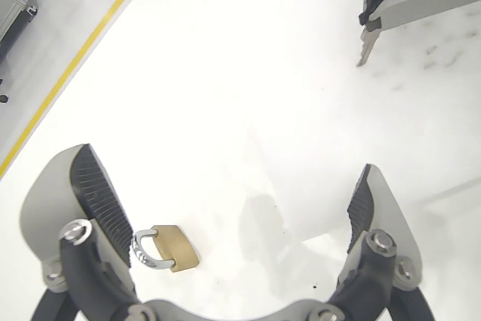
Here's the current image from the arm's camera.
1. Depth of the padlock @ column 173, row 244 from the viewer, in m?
0.227 m
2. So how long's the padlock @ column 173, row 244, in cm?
4.3 cm
